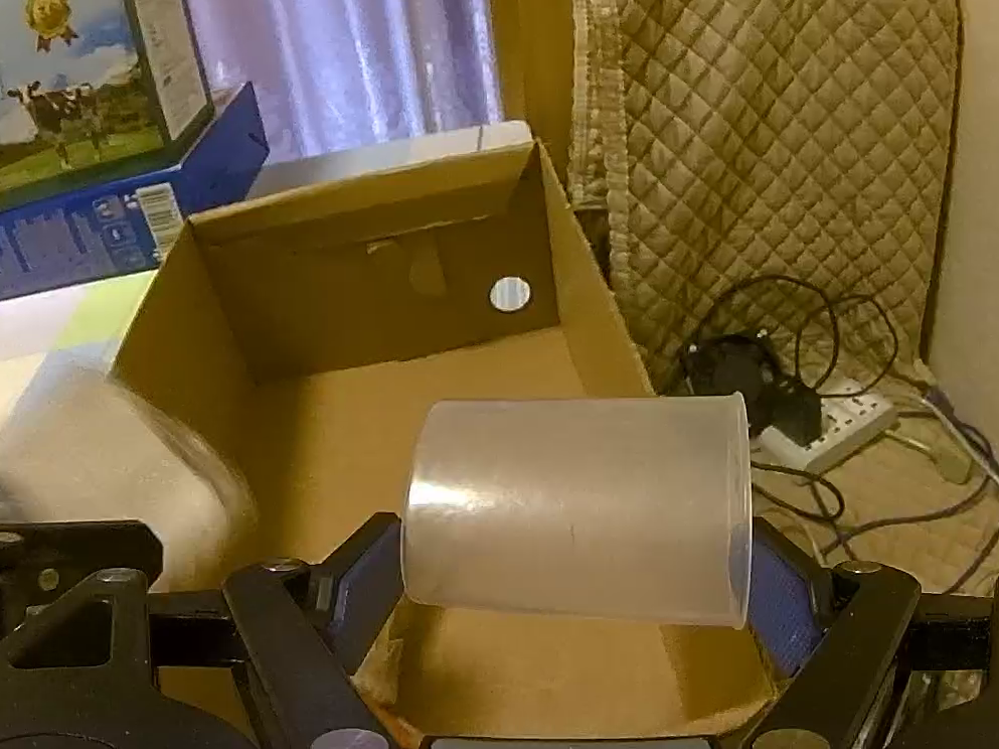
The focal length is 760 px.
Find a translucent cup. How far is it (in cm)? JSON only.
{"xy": [581, 509], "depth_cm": 12.8}
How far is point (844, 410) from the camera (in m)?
0.806
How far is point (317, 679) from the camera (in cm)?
6.7
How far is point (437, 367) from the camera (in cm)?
46.2
